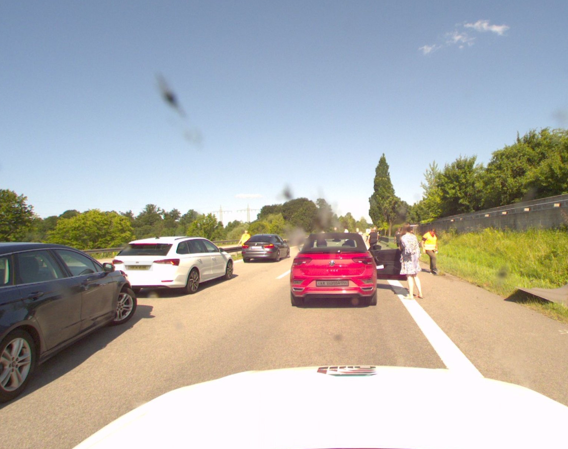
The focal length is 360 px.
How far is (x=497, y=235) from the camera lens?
657 inches

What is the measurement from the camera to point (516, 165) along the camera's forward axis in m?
18.4

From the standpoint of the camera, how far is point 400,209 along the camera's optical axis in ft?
166

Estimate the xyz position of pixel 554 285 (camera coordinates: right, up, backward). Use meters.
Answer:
(7.73, -1.72, -9.11)

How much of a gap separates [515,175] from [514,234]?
5262 mm

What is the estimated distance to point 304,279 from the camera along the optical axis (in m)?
7.06

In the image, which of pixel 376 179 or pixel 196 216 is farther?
pixel 196 216

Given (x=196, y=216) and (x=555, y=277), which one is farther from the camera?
(x=196, y=216)

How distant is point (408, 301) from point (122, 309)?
18.1 ft

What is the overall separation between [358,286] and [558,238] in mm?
8356

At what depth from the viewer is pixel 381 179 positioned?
62.0 meters

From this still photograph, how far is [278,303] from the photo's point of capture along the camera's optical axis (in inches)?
306

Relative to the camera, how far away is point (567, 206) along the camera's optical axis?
1247 centimetres

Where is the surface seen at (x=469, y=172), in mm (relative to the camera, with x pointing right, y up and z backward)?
(15455, 4279, -27606)

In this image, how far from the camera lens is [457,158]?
28833mm

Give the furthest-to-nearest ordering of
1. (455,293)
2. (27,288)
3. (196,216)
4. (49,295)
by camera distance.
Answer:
1. (196,216)
2. (455,293)
3. (49,295)
4. (27,288)

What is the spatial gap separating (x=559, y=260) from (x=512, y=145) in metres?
11.6

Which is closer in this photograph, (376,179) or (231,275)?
(231,275)

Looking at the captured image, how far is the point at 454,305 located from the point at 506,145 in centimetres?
1751

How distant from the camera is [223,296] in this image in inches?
356

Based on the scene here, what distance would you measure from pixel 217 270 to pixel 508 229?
1422 cm

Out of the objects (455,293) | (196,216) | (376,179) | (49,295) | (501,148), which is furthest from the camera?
(196,216)

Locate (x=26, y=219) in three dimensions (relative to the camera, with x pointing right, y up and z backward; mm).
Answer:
(-22560, 368, -36629)
